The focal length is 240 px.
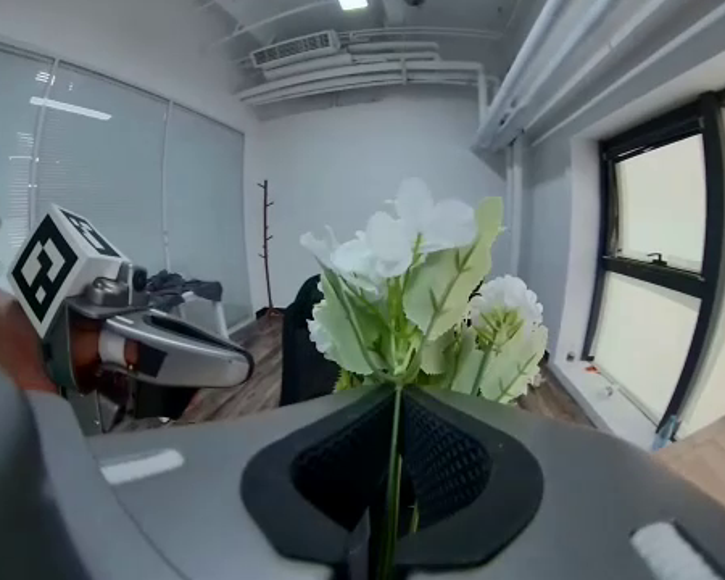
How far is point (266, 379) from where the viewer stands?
1.873 meters

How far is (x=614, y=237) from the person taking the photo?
3.656 feet

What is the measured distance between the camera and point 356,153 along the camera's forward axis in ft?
8.153

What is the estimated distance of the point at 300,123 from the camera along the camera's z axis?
2547 millimetres

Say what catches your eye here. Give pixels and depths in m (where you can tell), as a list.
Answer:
- stems (393,480)
- blooms (416,287): 0.105 m

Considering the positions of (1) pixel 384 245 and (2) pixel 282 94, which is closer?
(1) pixel 384 245

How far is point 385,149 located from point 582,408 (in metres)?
2.898

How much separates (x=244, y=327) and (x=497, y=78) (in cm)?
387.7

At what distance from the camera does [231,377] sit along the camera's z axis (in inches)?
6.66

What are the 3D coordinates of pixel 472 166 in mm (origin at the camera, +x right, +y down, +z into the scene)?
(1140, -1298, 2188)

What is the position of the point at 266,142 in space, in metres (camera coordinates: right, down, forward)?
(-1.248, -1.792, 2.675)

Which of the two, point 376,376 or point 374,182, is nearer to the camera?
point 376,376

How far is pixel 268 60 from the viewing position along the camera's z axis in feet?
5.733

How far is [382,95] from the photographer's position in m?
2.262

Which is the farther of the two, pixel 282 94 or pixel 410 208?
pixel 282 94

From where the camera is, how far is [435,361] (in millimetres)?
111

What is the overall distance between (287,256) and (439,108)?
2466 millimetres

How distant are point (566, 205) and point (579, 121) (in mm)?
591
